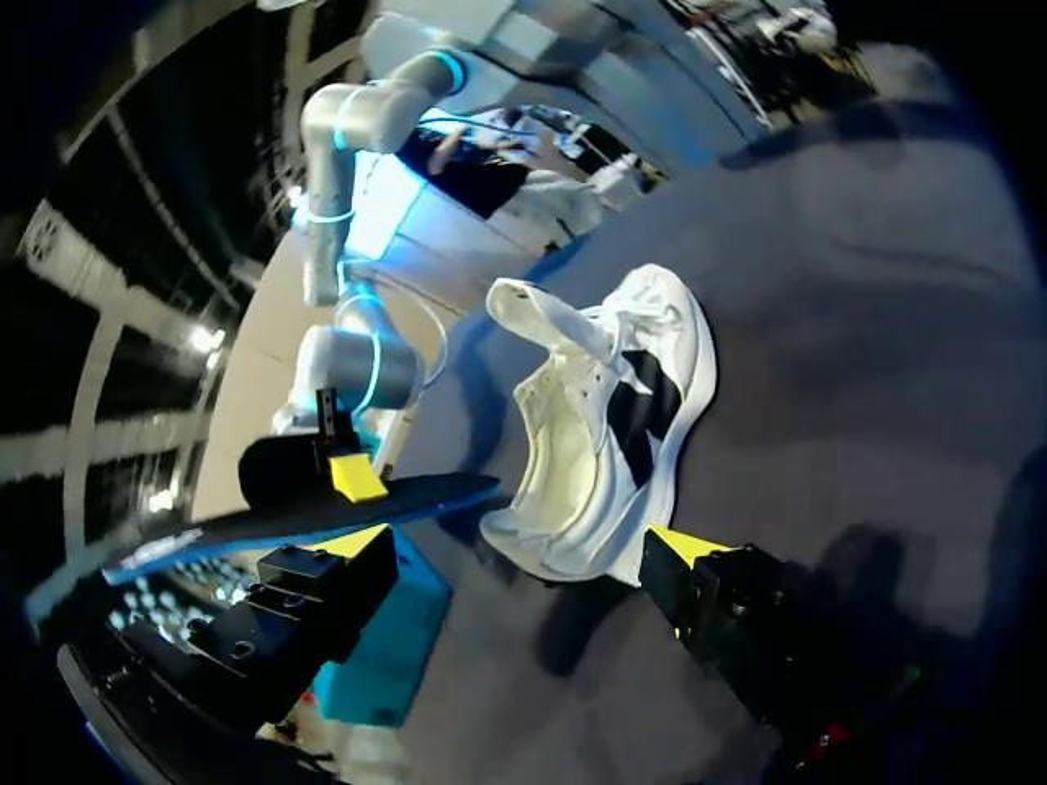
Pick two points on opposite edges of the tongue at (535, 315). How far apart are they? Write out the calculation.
True size ~ 9.4 cm
Endpoints: (489, 290), (608, 355)
Apparent size = sqrt((608 - 489)**2 + (355 - 290)**2) = 136 px
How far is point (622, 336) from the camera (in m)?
0.241
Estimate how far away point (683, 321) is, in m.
0.249
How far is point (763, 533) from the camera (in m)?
0.167
